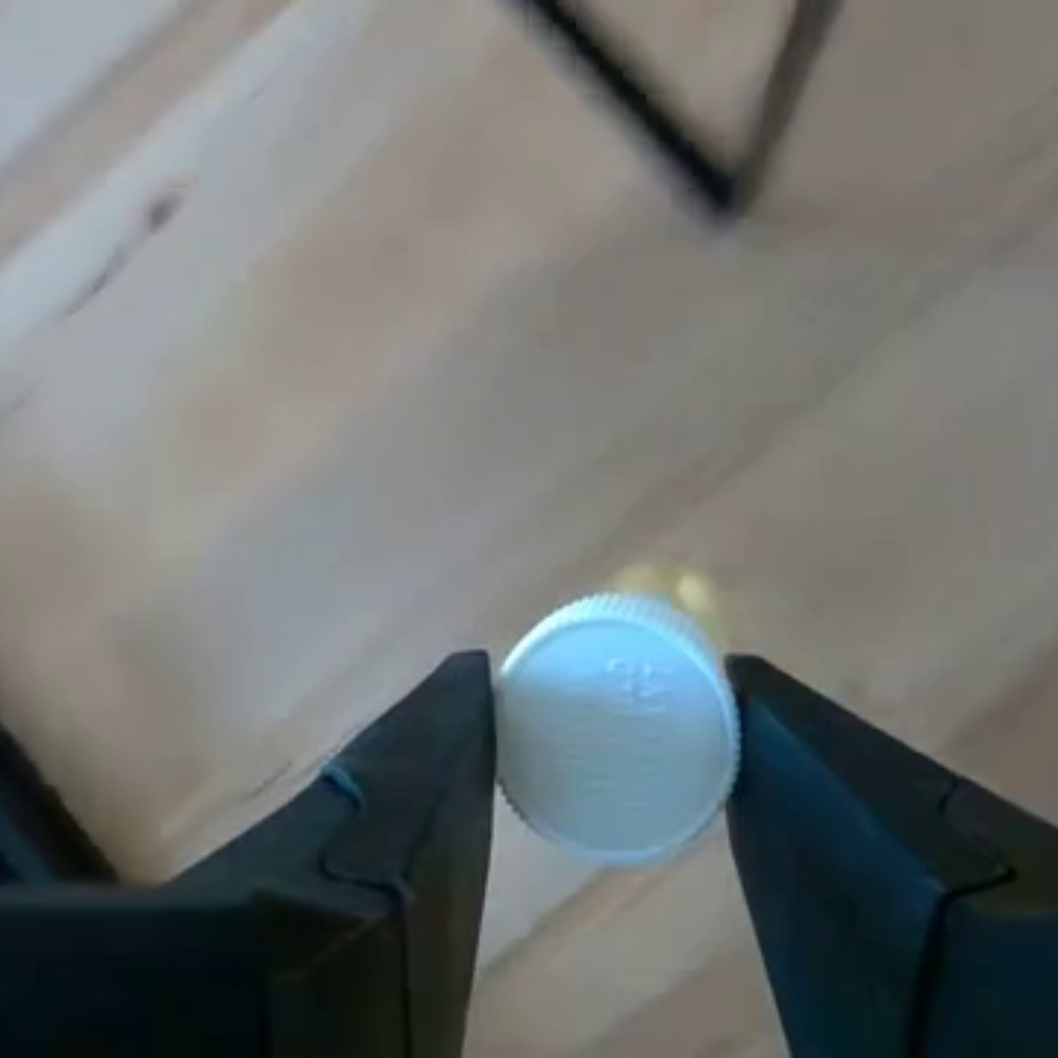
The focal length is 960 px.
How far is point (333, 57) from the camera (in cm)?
23.1
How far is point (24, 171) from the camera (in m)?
0.241
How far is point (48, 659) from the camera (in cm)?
24.3
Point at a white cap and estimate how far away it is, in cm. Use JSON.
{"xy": [618, 703], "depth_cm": 9.4}
